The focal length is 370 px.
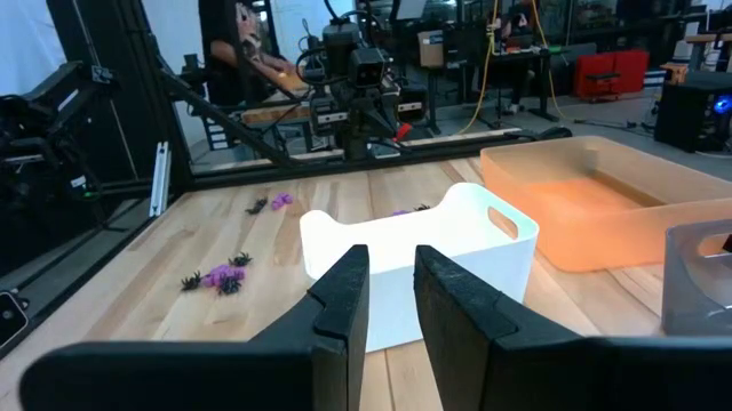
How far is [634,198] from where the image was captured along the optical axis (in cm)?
49.8

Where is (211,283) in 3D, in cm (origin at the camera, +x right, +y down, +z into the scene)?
(-17.4, 8.9, 42.4)

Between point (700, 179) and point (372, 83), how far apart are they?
16.50 inches

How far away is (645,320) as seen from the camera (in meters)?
0.304

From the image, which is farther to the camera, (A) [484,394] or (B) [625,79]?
(B) [625,79]

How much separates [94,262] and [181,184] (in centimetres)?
25.6

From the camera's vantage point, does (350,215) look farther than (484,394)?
Yes

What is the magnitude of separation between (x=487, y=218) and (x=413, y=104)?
275mm

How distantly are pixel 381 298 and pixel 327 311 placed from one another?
22.1 cm

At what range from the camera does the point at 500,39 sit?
10.650ft

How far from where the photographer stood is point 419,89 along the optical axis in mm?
584

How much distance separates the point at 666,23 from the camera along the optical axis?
3722 mm

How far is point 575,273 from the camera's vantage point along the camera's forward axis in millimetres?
372

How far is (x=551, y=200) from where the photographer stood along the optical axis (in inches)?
20.78

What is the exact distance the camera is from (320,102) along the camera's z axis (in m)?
0.532

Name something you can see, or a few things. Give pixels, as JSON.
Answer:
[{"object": "person", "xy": [231, 42]}]

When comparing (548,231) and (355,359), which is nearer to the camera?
(355,359)

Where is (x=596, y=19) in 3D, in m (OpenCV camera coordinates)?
(2.338, -1.869, 3.696)
